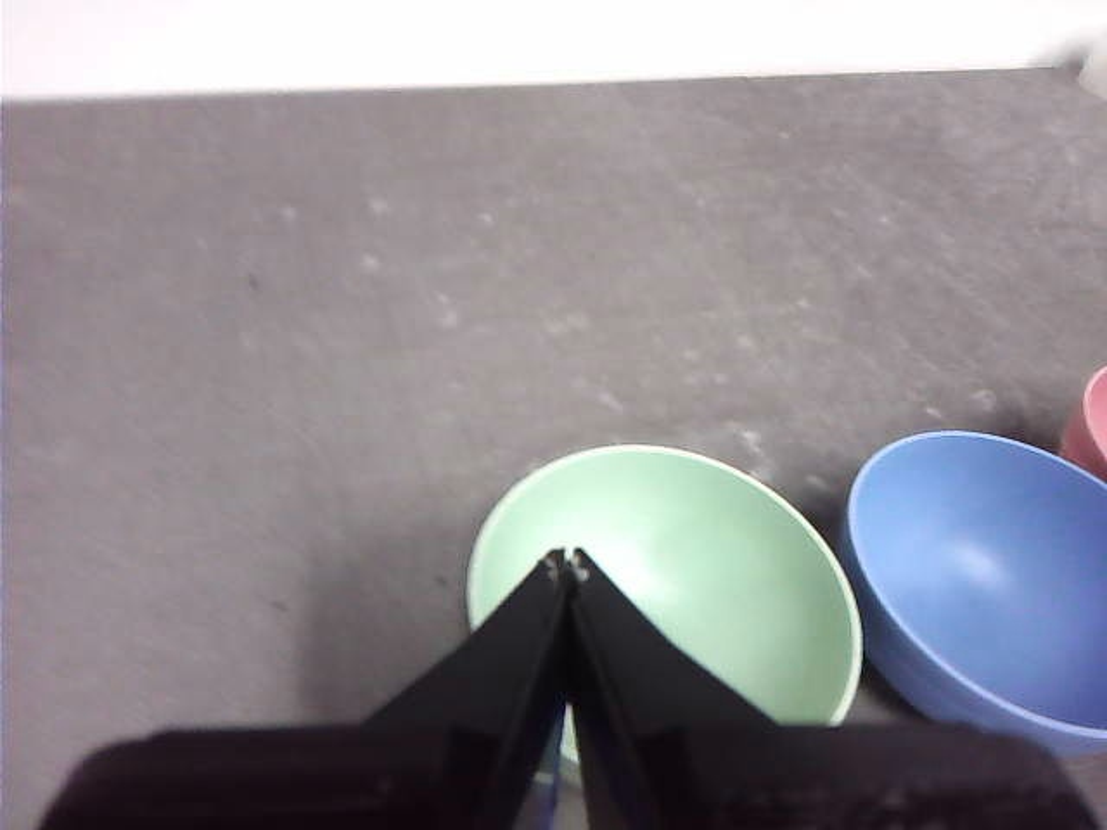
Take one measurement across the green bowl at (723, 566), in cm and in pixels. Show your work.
Real span ≈ 14.8 cm
Opposite edges: (492, 511), (859, 625)
Apparent span = √((859 − 492)² + (625 − 511)²) = 384 px
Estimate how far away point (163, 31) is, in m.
0.670
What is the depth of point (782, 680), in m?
0.318
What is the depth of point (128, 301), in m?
0.503
